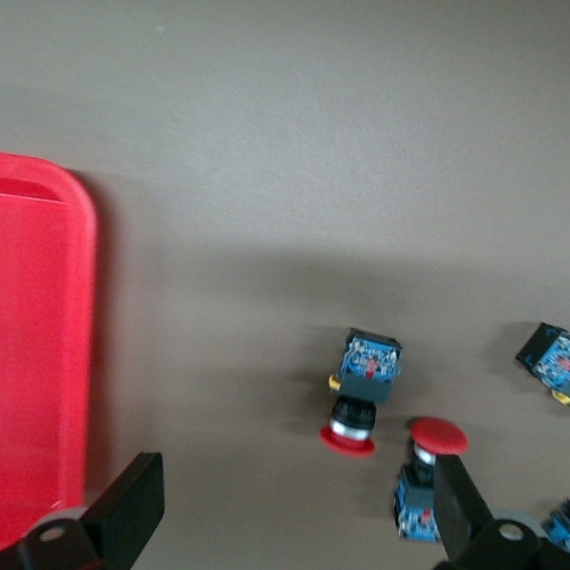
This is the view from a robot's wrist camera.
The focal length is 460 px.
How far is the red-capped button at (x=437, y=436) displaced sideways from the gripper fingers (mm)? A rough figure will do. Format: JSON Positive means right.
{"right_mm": 84}
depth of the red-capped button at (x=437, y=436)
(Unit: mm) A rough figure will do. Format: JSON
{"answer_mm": 311}
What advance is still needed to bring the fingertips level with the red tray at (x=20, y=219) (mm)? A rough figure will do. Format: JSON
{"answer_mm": 140}
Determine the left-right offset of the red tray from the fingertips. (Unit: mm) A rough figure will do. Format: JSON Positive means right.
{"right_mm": -190}
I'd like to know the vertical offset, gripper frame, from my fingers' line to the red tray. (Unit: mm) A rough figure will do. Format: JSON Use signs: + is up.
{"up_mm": 96}
